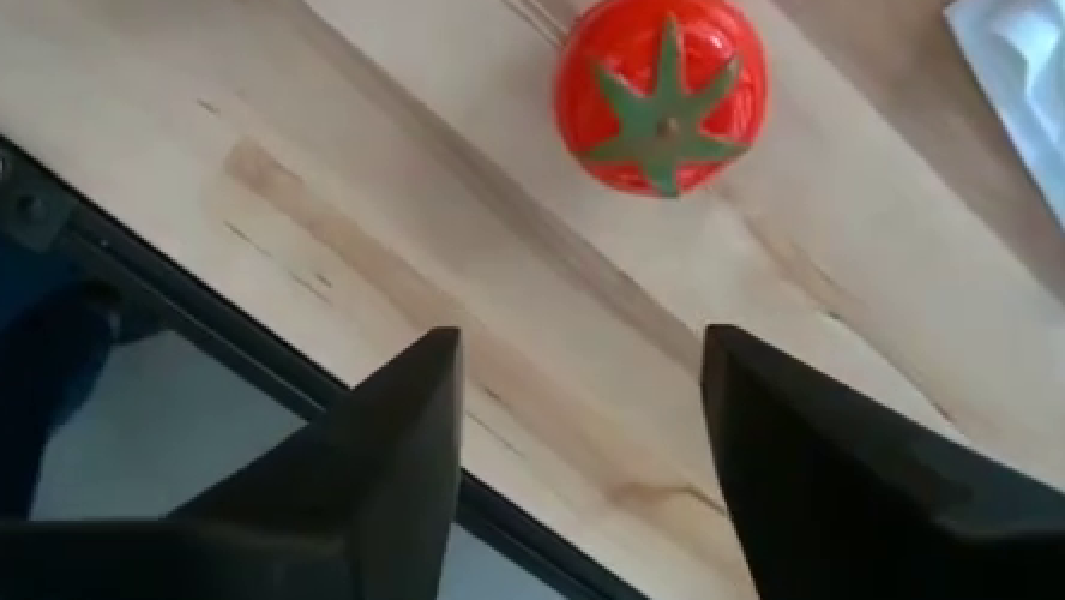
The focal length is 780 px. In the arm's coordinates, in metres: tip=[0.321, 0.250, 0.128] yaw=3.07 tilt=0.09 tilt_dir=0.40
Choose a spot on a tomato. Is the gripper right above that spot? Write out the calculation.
Tomato: at (660, 70)
Going straight down, the gripper lands at: (592, 158)
Offset right in the image ≈ 0.014 m
Offset up in the image ≈ 0.023 m
Image right, in the arm's axes = (cos(yaw), sin(yaw)) = (cos(3.07), sin(3.07)) = (-0.997, 0.072)
Image up, in the arm's axes = (-sin(yaw), cos(yaw)) = (-0.072, -0.997)
Move = offset right × image right + offset up × image up = 0.014 × (-0.997, 0.072) + 0.023 × (-0.072, -0.997) = (-0.016, -0.022) m
Target = tip + move = (0.321, 0.250) + (-0.016, -0.022) = (0.305, 0.228) m
Distance to move = √((-0.016)² + (-0.022)²) = 0.027 m
Lined up (within 0.02 m)? 0.027 ≥ 0.02, so no
